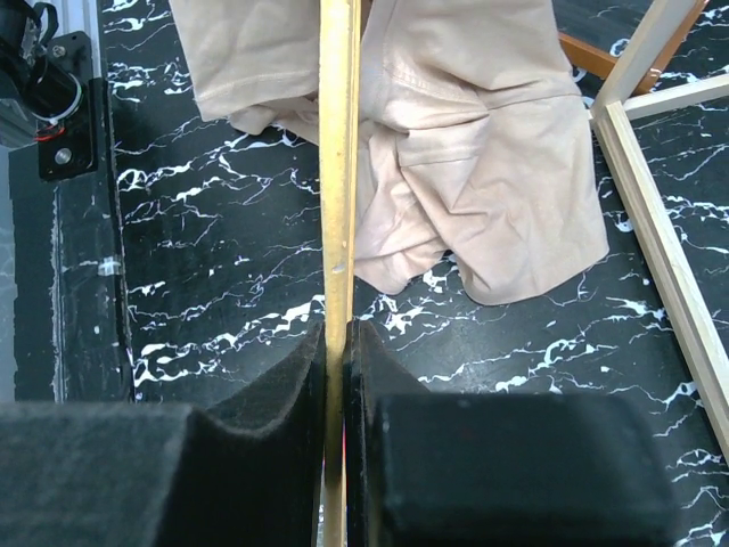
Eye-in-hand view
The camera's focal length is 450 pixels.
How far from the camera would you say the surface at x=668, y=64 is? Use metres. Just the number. 0.457
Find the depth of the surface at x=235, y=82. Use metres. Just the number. 0.354
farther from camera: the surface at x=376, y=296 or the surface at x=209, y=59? surface at x=376, y=296
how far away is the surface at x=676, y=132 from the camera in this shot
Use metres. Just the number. 0.440
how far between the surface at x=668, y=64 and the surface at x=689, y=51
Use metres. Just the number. 0.026
